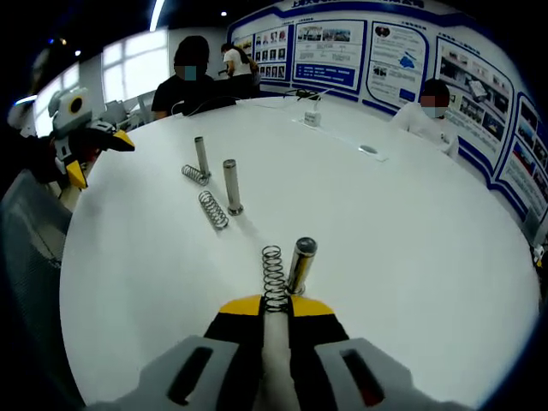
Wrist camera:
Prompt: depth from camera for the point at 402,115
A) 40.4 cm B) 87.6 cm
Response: B)

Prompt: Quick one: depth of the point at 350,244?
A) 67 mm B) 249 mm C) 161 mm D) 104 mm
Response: C)

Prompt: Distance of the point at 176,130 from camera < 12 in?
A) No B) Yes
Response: A)

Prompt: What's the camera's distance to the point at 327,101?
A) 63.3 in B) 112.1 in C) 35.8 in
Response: C)

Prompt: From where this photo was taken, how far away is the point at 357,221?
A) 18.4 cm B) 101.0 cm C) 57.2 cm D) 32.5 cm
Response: A)

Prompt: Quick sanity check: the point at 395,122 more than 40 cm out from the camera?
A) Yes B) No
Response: A)

